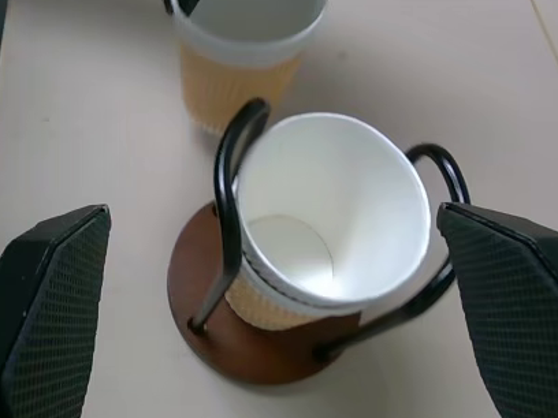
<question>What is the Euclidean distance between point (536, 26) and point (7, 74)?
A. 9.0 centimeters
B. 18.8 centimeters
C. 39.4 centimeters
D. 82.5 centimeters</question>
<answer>C</answer>
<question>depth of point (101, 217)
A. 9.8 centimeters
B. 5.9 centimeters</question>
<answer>A</answer>
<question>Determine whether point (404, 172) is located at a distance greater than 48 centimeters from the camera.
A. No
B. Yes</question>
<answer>A</answer>
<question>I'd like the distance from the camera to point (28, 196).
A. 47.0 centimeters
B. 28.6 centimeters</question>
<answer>B</answer>
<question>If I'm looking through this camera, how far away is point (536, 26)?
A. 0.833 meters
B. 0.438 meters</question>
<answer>B</answer>
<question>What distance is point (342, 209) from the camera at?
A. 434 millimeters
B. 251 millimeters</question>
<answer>B</answer>
